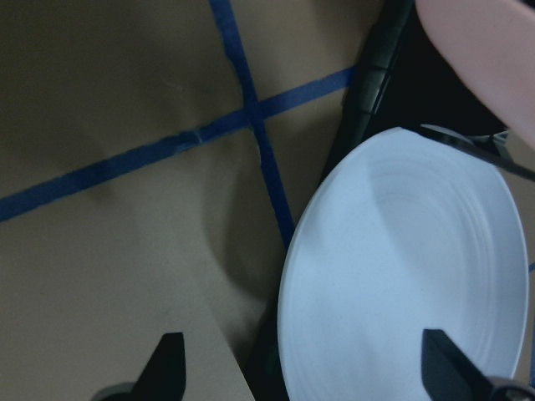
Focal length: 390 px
Input: The plate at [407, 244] — how much sideways and how much up or down to line up? Tell me briefly.
Output: 0.076 m right and 0.020 m up, then it's aligned.
Input: Tool tip moves 0.2 m along its heading. Still short of the plate afterwards? Write 1 for yes and 0 for no.
Output: 0
